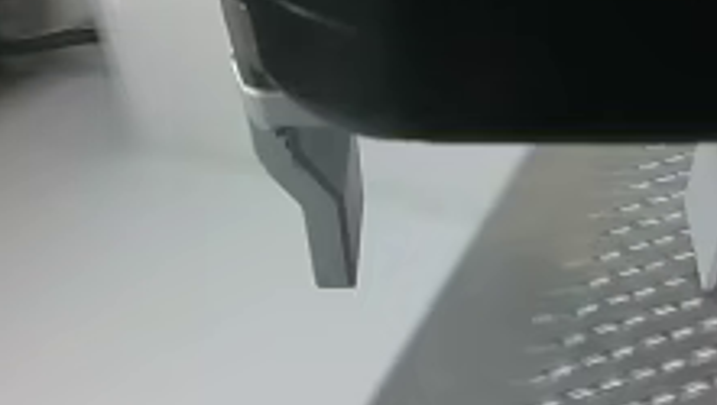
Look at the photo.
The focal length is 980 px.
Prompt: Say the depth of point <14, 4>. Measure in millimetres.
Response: 2065 mm.

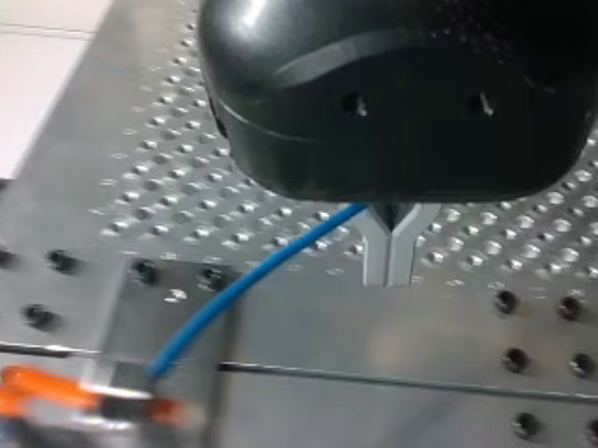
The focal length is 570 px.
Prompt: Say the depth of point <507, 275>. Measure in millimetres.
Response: 278 mm.

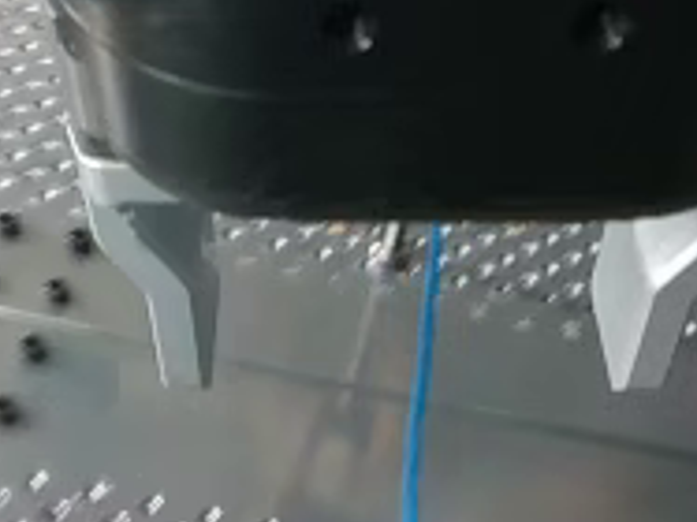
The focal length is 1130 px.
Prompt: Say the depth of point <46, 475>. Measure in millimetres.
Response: 379 mm.

